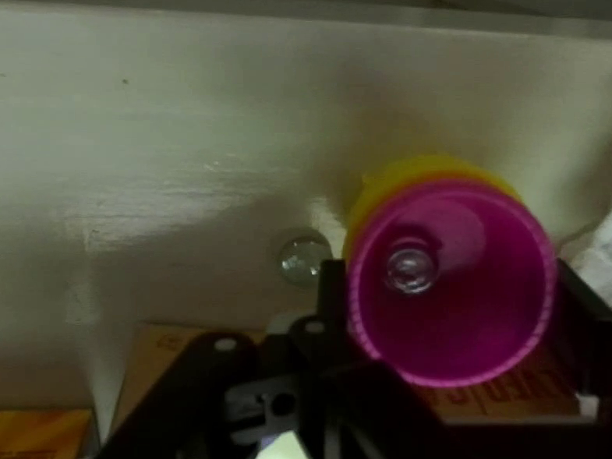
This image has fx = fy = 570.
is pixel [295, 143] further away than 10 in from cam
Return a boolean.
false
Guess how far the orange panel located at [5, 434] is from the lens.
8.4 in
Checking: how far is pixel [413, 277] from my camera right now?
6.7 in
